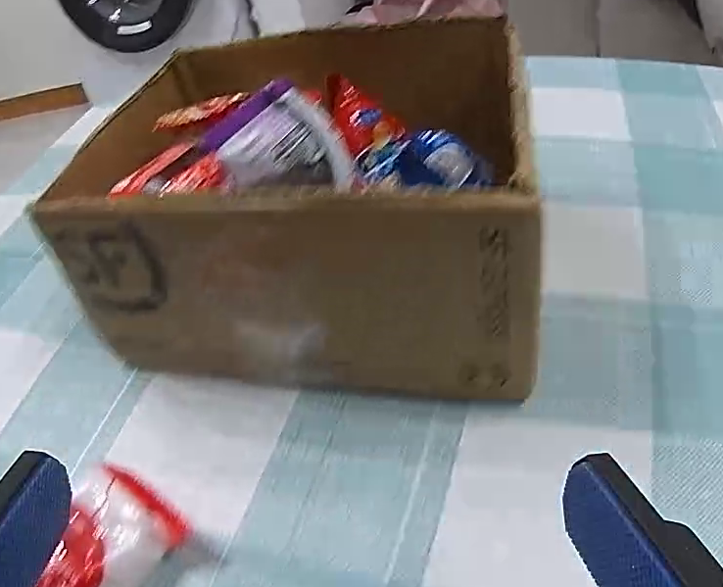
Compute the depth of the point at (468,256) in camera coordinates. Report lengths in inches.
7.1
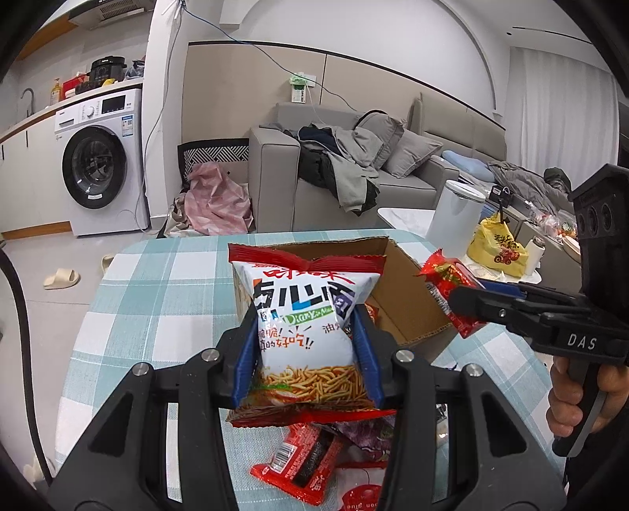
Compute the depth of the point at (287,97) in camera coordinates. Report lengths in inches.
59.8
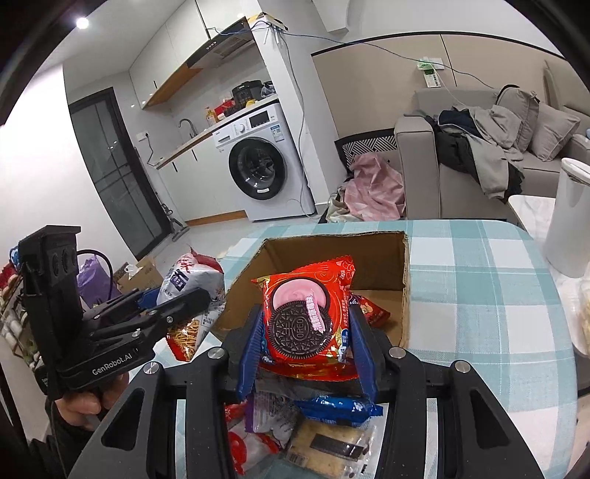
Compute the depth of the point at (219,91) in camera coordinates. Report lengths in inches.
66.9
